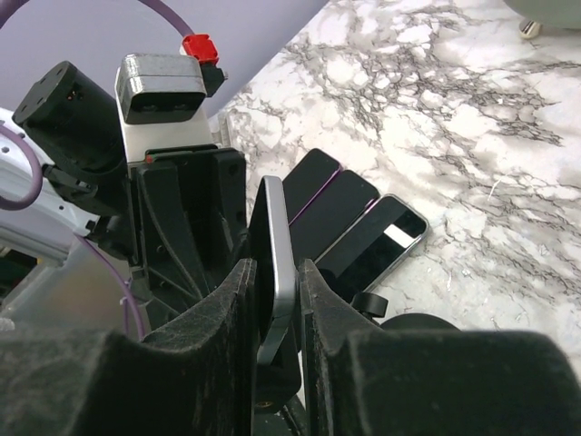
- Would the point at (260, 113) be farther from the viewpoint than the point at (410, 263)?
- Yep.
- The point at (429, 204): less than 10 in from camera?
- Nope.
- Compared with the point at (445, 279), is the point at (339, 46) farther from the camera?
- Yep.
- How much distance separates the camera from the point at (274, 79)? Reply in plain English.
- I'd say 27.1 in.
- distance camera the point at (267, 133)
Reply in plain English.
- Somewhere near 24.4 in.
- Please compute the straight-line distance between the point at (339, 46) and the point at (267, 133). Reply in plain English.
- I get 8.0 in.
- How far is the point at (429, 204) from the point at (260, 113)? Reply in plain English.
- ~15.0 in
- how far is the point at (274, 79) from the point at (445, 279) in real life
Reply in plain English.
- They're about 20.0 in apart.
